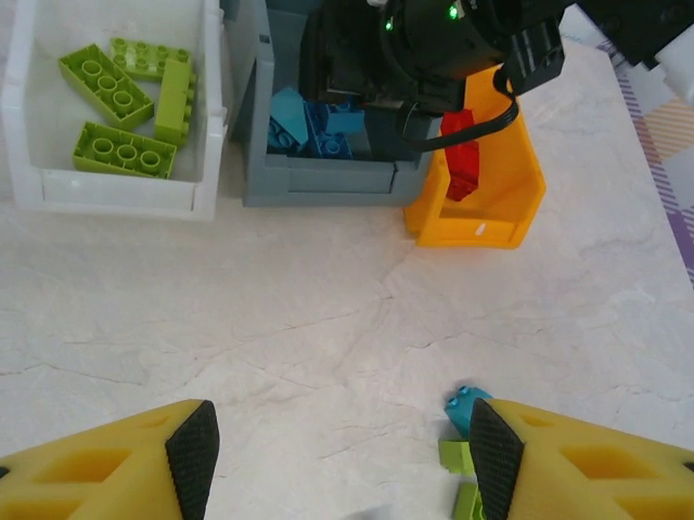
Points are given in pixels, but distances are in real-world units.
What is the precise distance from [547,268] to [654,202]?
0.904 ft

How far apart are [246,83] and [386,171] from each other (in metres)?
0.126

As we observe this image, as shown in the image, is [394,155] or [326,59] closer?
[326,59]

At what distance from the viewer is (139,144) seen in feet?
1.037

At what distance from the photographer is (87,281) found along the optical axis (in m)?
0.292

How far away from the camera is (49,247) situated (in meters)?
0.289

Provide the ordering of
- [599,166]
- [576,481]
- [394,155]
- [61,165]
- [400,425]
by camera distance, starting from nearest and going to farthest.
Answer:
[576,481], [61,165], [400,425], [394,155], [599,166]

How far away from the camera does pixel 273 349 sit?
32.6 centimetres

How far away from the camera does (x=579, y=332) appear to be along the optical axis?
461 mm

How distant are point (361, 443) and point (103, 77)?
34.0 cm

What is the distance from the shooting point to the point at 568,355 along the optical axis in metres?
0.444

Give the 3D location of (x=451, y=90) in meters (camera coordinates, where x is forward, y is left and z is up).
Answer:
(0.280, -0.073, 0.113)

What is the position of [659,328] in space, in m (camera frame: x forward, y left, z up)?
(0.518, -0.393, -0.083)

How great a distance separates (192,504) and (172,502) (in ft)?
0.034

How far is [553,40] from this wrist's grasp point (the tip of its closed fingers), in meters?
0.195

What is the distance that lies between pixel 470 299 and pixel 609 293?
21.2cm

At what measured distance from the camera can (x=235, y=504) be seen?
282mm

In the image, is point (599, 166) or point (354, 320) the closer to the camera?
point (354, 320)

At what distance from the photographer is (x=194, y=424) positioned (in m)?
0.080

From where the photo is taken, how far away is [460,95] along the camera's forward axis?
0.287 metres

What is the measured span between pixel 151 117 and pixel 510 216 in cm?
33.8

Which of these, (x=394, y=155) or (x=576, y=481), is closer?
(x=576, y=481)

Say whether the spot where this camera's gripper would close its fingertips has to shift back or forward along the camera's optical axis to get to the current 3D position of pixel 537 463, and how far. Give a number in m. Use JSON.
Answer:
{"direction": "back", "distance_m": 0.029}

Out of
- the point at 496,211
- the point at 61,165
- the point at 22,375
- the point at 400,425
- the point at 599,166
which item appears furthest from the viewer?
the point at 599,166

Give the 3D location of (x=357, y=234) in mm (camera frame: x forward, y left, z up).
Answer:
(390, -15, 25)

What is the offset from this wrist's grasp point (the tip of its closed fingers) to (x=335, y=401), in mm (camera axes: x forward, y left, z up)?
(239, 5, -74)

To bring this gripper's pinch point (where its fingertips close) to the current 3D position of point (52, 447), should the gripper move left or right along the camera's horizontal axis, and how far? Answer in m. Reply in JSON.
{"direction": "left", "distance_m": 0.047}
